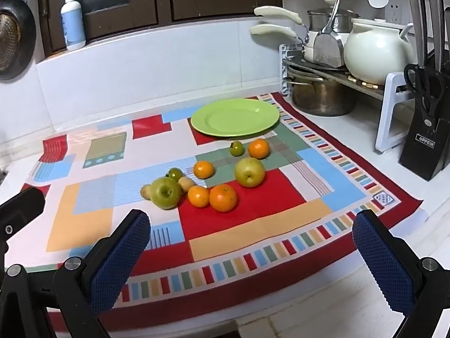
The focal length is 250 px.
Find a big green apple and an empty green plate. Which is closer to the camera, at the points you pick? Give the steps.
Big green apple: at (165, 192), depth ~ 34.6 cm
Empty green plate: at (235, 117), depth ~ 64.0 cm
Depths: 34.6 < 64.0
Answer: big green apple
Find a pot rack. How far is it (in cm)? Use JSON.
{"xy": [332, 78], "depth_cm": 53.3}
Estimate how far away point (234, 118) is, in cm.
64.0
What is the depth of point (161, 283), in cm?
24.4
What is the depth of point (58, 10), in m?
0.465
